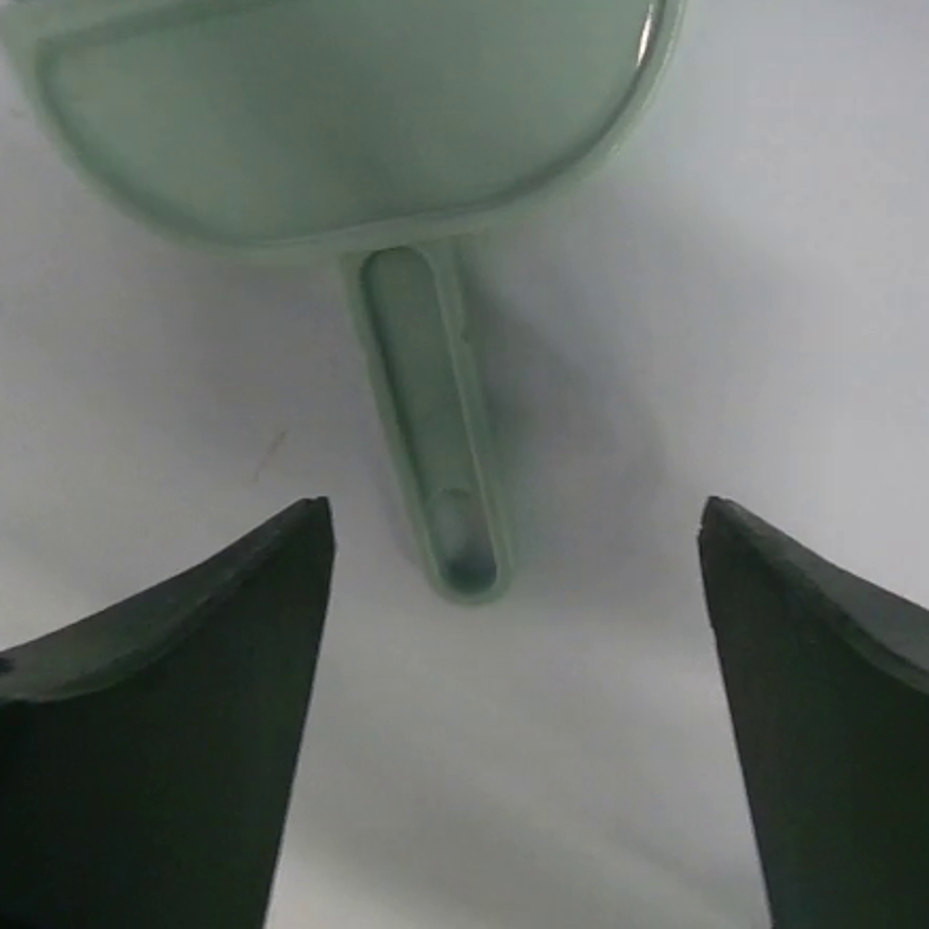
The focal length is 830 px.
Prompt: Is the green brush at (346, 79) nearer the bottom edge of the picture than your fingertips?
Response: No.

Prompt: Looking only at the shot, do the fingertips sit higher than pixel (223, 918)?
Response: Yes.

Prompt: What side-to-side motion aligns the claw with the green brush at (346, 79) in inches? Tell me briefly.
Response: Estimate: 1.2 inches to the left.

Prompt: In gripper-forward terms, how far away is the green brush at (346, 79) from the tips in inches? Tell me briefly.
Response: 2.3 inches or so.

